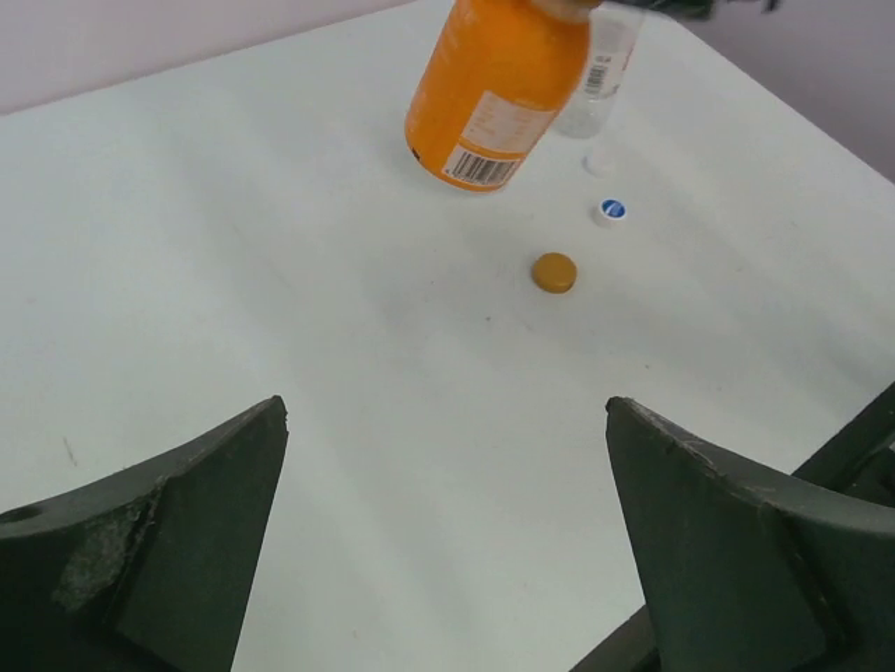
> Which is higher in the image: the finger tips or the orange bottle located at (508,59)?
the orange bottle located at (508,59)
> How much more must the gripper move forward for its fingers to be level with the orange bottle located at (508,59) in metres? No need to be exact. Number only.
0.14
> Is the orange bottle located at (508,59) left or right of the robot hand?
right
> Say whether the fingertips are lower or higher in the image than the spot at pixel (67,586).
higher
